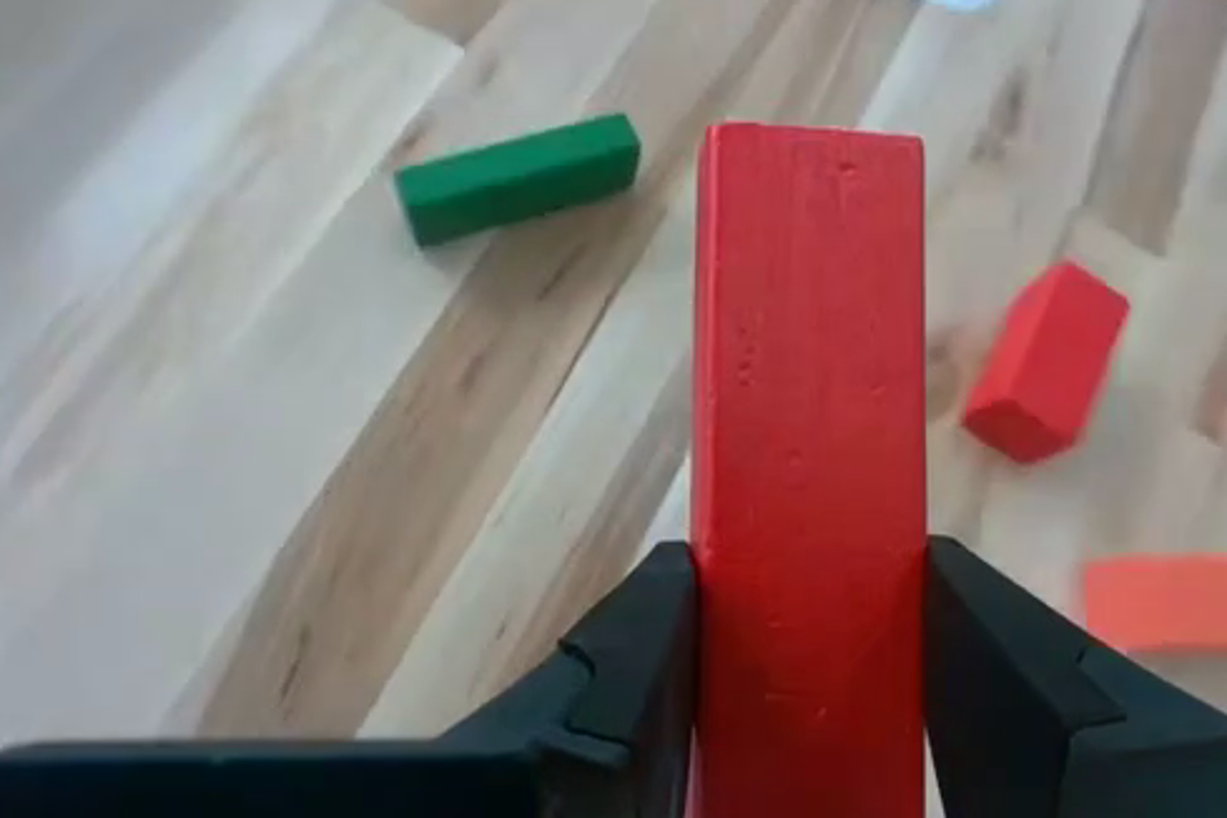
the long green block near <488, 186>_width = 2.3 centimeters.
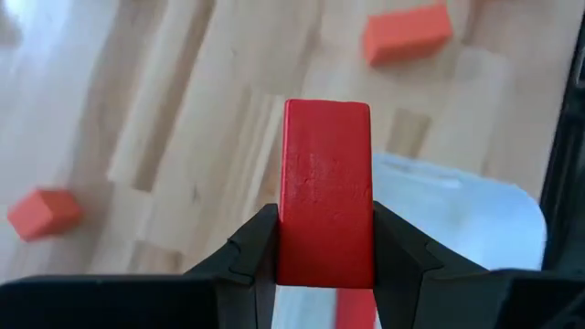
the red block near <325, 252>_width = 2.8 centimeters.
